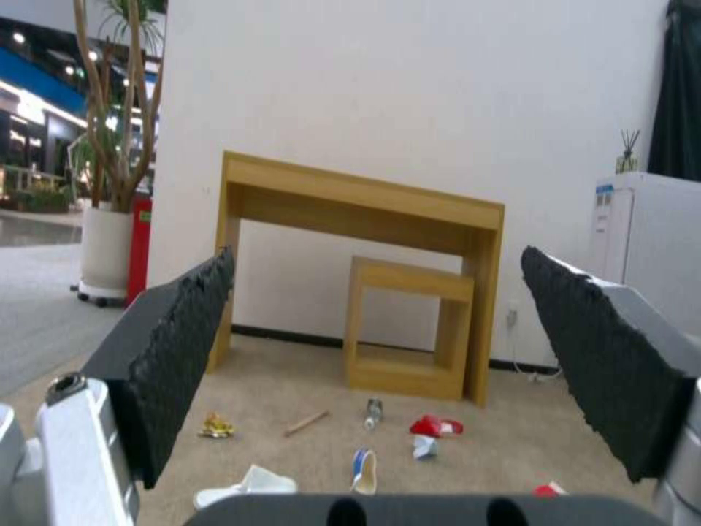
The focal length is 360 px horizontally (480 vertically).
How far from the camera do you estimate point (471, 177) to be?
225.1cm

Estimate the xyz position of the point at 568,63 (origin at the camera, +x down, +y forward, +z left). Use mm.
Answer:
(-969, 2292, -1436)

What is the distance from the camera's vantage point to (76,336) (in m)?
1.68

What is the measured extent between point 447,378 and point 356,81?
139.2cm

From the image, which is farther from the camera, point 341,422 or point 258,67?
point 258,67

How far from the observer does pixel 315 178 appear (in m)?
1.56

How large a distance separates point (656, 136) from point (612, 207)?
907mm

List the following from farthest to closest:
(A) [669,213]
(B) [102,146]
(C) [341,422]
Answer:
1. (B) [102,146]
2. (A) [669,213]
3. (C) [341,422]

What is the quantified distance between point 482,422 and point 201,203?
173.0cm

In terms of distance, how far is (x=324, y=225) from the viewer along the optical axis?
1.90 metres

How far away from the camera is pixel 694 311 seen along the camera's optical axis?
1.83 m

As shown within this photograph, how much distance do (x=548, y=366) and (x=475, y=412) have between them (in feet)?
3.52

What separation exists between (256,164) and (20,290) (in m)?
1.87

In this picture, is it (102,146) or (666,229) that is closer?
(666,229)

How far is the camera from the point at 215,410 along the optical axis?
49.37 inches

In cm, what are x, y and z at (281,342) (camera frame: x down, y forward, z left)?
(36.6, 208.4, 40.8)

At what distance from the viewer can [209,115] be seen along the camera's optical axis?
205.2cm

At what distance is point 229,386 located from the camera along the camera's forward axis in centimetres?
144.6

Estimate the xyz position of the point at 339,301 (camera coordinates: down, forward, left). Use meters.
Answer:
(0.189, 2.182, 0.069)

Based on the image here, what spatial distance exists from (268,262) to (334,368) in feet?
2.14

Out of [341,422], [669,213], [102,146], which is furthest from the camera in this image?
[102,146]

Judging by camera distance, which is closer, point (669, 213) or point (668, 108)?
point (669, 213)

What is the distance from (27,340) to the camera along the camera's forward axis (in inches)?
60.73
